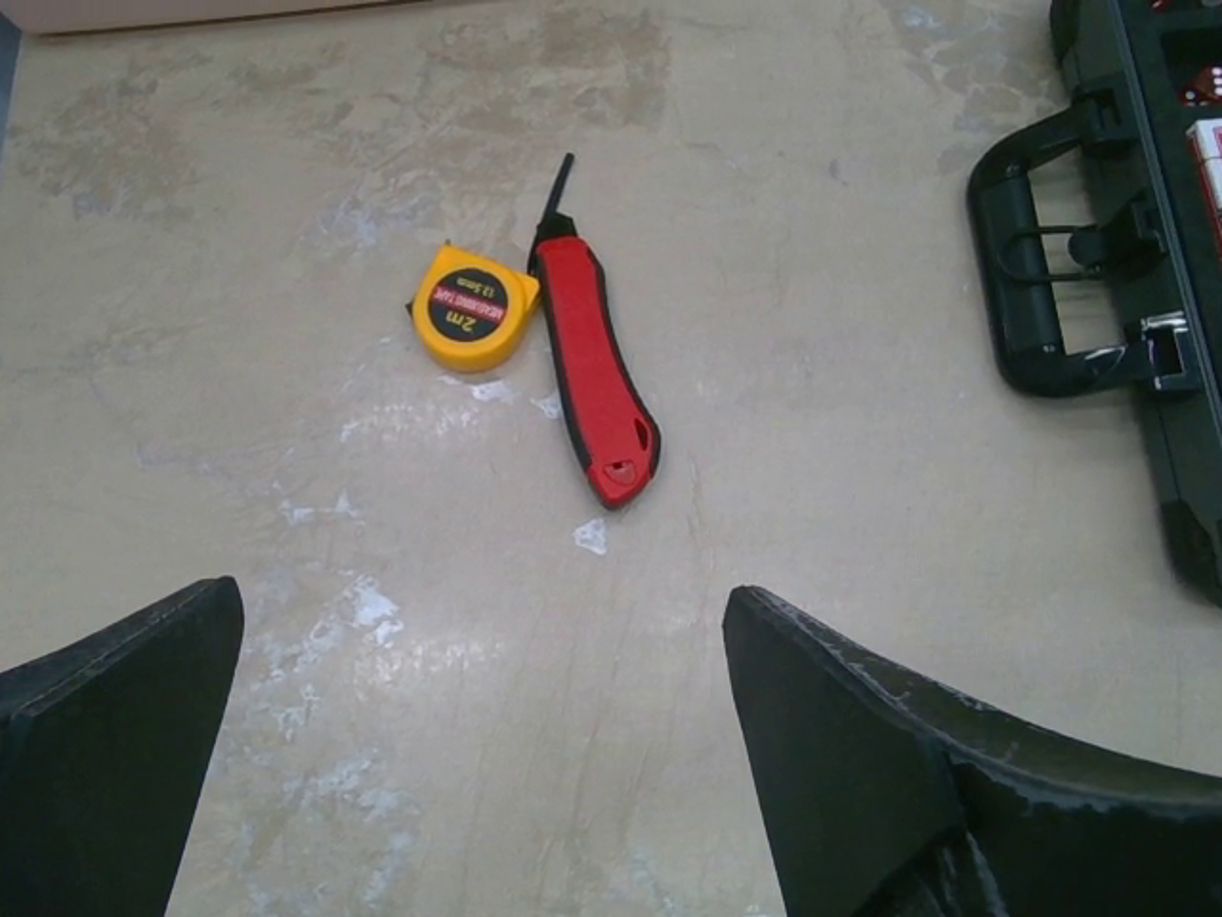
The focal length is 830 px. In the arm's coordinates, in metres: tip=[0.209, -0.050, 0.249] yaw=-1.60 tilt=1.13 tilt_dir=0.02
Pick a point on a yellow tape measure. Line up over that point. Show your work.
Yellow tape measure: pixel (474, 297)
Where the gripper would land: (558, 667)
Gap right in the image ≈ -0.038 m
Gap up in the image ≈ 0.178 m
Image right, in the arm's axes = (cos(yaw), sin(yaw)) = (cos(-1.60), sin(-1.60)) = (-0.029, -1.000)
Image up, in the arm's axes = (-sin(yaw), cos(yaw)) = (1.000, -0.029)
Move = gap right · image right + gap up · image up = -0.038 · (-0.029, -1.000) + 0.178 · (1.000, -0.029) = (0.179, 0.033) m
New position = tip + move = (0.209, -0.050) + (0.179, 0.033) = (0.388, -0.017) m
Length of the move = √(0.179² + 0.033²) = 0.182 m
Lined up before the move (within 0.02 m)? 0.182 ≥ 0.02, so no
